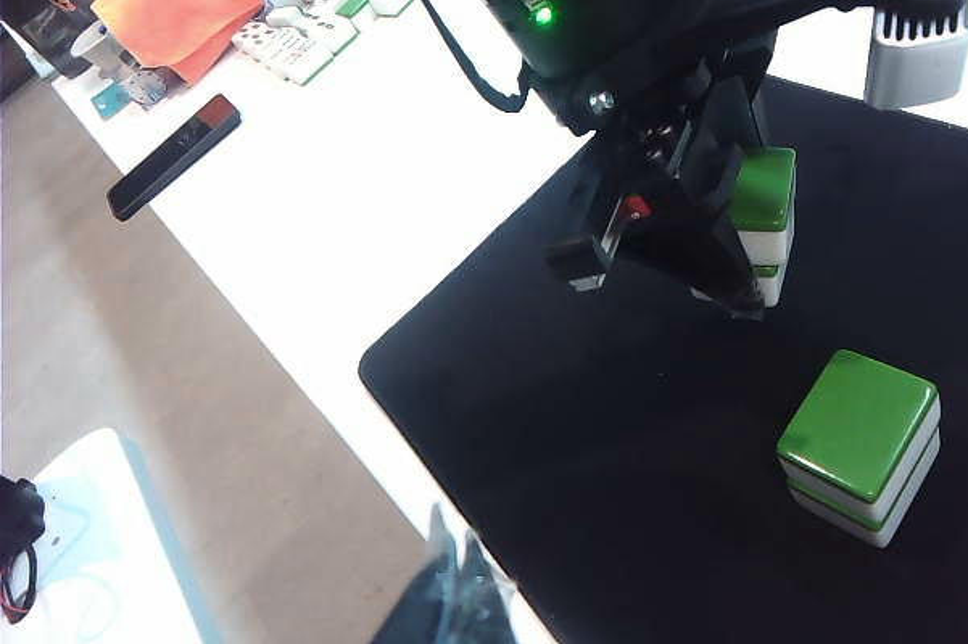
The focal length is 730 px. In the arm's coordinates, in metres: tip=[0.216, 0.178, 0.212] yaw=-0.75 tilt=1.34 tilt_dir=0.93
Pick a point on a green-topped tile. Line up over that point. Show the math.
Green-topped tile: at (849, 433)
Spot straight below the gripper: below the image
Error right in the image ≈ 0.051 m
Error up in the image ≈ 0.082 m
Image right, in the arm's axes = (cos(yaw), sin(yaw)) = (cos(-0.75), sin(-0.75)) = (0.732, -0.682)
Image up, in the arm's axes = (-sin(yaw), cos(yaw)) = (0.682, 0.732)
Move = error right × image right + error up × image up = 0.051 × (0.732, -0.682) + 0.082 × (0.682, 0.732) = (0.093, 0.025) m
Target = tip + move = (0.216, 0.178) + (0.093, 0.025) = (0.309, 0.203) m
Distance to move = √(0.093² + 0.025²) = 0.096 m
Already lined up (within 0.02 m)? 0.096 ≥ 0.02, so no
